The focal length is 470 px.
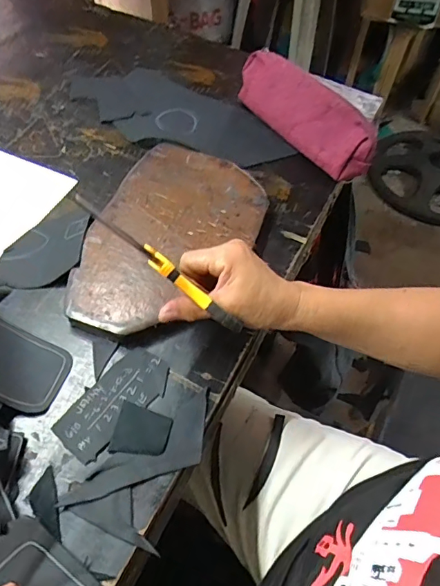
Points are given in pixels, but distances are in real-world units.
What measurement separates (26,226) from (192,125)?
0.262 metres

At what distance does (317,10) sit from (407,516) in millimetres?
1855

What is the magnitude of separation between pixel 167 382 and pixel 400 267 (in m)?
1.213

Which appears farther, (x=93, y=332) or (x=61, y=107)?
(x=61, y=107)

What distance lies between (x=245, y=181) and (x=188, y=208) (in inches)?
3.16

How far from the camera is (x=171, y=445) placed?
0.409m

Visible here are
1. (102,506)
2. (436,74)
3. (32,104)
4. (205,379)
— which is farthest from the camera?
(436,74)

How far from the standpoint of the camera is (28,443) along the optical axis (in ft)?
1.327

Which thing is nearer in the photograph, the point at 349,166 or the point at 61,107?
the point at 349,166

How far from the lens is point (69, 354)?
0.454m

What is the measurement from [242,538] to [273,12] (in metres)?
2.083

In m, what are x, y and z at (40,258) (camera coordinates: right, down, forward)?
(-0.194, -0.037, 0.514)

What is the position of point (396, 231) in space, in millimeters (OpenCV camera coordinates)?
(565, -198, 1516)

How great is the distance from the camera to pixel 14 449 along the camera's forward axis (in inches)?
15.58

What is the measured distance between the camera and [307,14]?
1.720 meters

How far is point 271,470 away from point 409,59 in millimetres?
1456

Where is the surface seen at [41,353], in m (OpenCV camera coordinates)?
(-0.169, 0.057, 0.450)

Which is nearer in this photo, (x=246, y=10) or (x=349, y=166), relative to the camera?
(x=349, y=166)

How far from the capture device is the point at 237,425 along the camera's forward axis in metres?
0.504

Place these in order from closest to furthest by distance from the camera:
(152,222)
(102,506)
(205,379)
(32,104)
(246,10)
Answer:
1. (102,506)
2. (205,379)
3. (152,222)
4. (32,104)
5. (246,10)

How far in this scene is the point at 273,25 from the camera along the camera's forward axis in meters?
2.128

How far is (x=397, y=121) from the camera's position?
1.747 metres

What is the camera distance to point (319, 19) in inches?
70.33
